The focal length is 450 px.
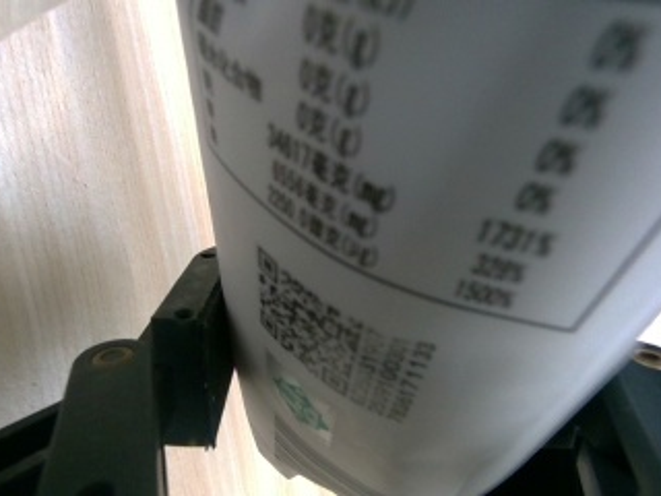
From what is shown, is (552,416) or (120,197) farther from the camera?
(120,197)

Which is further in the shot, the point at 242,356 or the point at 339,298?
the point at 242,356

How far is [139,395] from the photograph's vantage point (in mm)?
61

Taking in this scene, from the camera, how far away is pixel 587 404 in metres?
0.068

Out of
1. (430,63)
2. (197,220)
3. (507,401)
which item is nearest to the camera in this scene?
(430,63)

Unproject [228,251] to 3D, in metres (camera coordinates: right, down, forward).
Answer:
(-0.016, 0.000, 0.068)

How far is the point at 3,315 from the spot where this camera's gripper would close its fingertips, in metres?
0.092

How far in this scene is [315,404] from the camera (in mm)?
72

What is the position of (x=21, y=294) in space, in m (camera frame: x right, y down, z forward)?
(-0.085, 0.013, 0.120)

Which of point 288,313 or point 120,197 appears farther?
point 120,197

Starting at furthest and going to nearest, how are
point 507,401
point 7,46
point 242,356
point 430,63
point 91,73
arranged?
point 91,73
point 7,46
point 242,356
point 507,401
point 430,63

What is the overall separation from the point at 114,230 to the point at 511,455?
13.2 centimetres

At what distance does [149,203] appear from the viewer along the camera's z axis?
0.161m

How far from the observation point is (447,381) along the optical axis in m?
0.058

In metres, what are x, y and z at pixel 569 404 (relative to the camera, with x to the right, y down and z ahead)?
(0.033, 0.021, 0.063)

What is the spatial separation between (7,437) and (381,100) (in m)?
0.070

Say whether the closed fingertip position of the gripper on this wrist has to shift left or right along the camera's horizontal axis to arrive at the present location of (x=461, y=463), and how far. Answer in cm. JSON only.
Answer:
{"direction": "right", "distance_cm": 1.7}

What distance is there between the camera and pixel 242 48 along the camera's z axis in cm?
4.4

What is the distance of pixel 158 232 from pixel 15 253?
5.0 centimetres

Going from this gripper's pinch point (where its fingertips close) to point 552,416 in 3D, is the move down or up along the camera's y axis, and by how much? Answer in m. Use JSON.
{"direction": "down", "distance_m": 0.017}

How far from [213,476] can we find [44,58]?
16.0cm

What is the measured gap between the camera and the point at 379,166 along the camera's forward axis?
0.044 meters

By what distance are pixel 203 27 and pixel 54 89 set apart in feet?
0.379

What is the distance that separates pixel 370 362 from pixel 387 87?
1.43 inches

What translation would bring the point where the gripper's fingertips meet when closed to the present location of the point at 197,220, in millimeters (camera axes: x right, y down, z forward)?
(-59, -18, 69)

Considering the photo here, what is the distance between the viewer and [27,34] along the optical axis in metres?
0.128

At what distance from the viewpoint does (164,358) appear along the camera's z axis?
0.073 m
